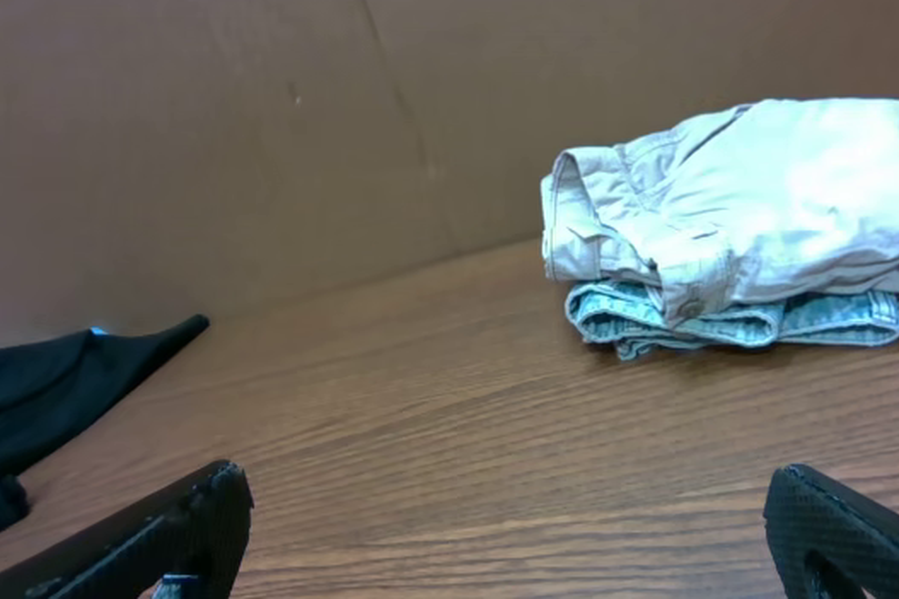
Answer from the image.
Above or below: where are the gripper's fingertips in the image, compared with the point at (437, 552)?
Above.
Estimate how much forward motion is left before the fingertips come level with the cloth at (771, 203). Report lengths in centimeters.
Approx. 29.6cm.
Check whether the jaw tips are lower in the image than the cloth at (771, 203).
Yes.
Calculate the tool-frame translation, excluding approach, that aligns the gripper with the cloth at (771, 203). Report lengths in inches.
Right by 7.0in, down by 1.3in.
